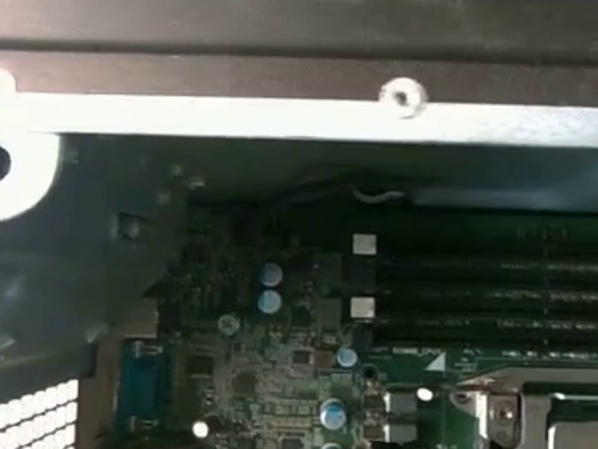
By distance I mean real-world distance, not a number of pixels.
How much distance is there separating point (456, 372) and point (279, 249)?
2.94 inches

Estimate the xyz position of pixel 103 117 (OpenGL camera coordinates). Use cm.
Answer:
(-2.3, 1.3, -7.8)

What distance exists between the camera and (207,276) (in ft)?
0.74

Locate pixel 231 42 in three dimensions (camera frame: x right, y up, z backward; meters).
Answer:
(-0.008, 0.022, -0.077)

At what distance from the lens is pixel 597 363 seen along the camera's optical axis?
0.21 metres

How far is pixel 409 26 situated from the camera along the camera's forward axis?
0.07 m

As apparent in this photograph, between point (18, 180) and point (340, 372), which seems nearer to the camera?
point (18, 180)

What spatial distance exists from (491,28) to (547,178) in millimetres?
125

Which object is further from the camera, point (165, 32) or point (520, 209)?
point (520, 209)

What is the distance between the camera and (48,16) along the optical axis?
7.9 cm

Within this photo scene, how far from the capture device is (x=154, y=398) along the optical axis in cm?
22.0

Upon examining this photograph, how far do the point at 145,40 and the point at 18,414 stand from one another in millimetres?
115

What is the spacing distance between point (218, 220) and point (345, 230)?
45 mm

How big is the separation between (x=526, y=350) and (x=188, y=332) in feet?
0.39

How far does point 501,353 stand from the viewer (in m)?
0.21

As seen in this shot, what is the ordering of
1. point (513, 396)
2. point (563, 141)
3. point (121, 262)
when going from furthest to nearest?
1. point (513, 396)
2. point (121, 262)
3. point (563, 141)

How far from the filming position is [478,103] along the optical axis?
0.07 m

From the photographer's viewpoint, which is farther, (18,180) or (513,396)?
(513,396)

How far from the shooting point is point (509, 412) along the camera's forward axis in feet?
0.68

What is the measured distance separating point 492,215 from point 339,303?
0.06 meters

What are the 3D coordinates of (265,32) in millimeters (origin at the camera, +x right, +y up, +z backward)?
(-4, 23, -76)

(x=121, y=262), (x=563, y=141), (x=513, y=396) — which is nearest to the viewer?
(x=563, y=141)

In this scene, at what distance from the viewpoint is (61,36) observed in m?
0.08
